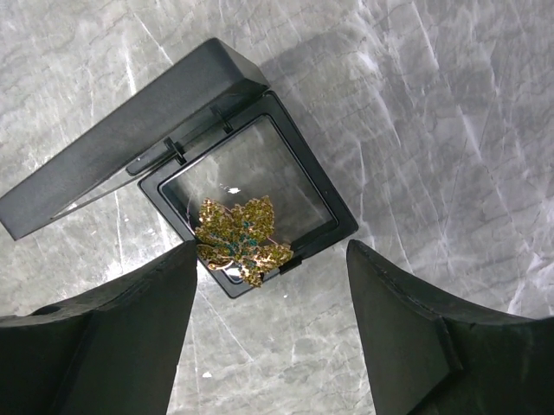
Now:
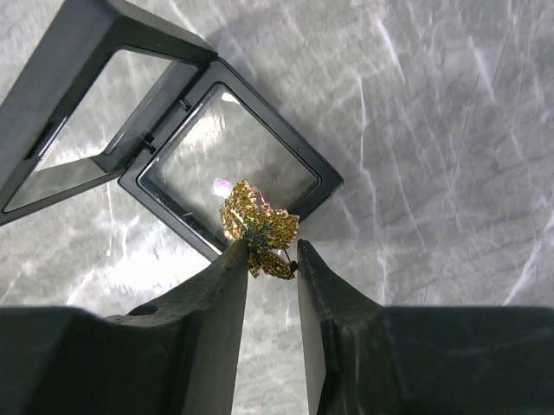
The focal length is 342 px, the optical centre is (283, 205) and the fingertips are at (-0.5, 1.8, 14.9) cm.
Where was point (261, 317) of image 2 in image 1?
[268, 355]
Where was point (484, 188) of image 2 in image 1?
[473, 236]
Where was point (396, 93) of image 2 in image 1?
[393, 155]
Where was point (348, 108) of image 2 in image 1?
[348, 168]
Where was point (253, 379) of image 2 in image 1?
[260, 412]
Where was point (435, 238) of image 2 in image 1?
[430, 280]
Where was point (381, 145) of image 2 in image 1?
[379, 200]
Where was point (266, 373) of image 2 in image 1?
[273, 405]
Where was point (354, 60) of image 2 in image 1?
[354, 127]
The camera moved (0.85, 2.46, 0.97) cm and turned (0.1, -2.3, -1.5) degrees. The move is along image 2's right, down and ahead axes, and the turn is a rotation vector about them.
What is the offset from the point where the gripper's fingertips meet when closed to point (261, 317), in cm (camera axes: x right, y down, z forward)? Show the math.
In image 1: (268, 355)
Lens distortion: small
Without the rotation = (268, 355) rotated by (-0.1, 2.3, 1.5) degrees = (278, 355)
Parallax in y = 355 - 317 = 38 px
Pixels from centre = 355 - 205 = 150 px
Depth = (focal length * move down - pixels from centre * move ahead) / parallax = (342 * 2.46 - 150 * 0.97) / 38 = (841.32 - 145.5) / 38 = 695.82 / 38 = 18.3 cm
Right of the camera = (x - centre x) * depth / focal length = (261 - 283) * 18.3 / 342 = -1.2 cm
Down from the camera = (y - centre y) * depth / focal length = (317 - 205) * 18.3 / 342 = 6.0 cm
Offset = (right, down, depth) - fingertips = (-1.2, 6.0, 18.3) - (-0.5, 1.8, 14.9) = (-0.7, 4.2, 3.4) cm
Is that point where the fingertips would close? no
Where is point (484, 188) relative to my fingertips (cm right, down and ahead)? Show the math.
In image 1: (473, 236)
Lens distortion: small
Without the rotation = (473, 236) rotated by (-0.1, 2.3, 1.5) degrees = (491, 243)
Parallax in y = 243 - 188 = 55 px
Pixels from centre = 243 - 205 = 38 px
Depth = (focal length * move down - pixels from centre * move ahead) / parallax = (342 * 2.46 - 38 * 0.97) / 55 = (841.32 - 36.86) / 55 = 804.46 / 55 = 14.6 cm
Right of the camera = (x - centre x) * depth / focal length = (484 - 283) * 14.6 / 342 = 8.6 cm
Down from the camera = (y - centre y) * depth / focal length = (188 - 205) * 14.6 / 342 = -0.7 cm
Offset = (right, down, depth) - fingertips = (8.6, -0.7, 14.6) - (-0.5, 1.8, 14.9) = (9.1, -2.5, -0.3) cm
Is that point where the fingertips would close? no
